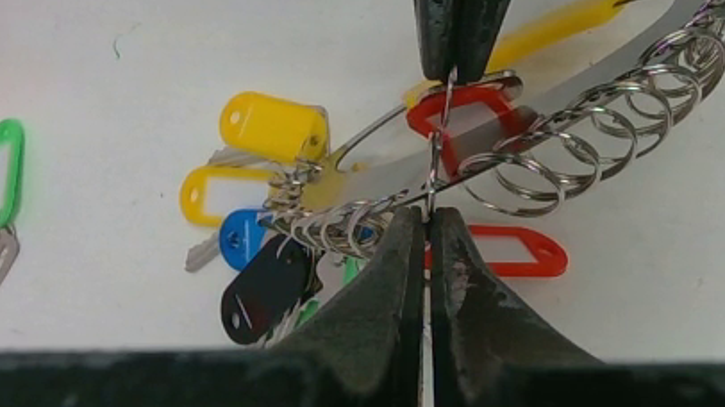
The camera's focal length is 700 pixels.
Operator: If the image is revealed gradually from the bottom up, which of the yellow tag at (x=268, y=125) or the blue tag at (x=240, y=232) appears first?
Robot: the blue tag
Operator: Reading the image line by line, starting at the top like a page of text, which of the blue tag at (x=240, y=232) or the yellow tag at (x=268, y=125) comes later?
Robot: the blue tag
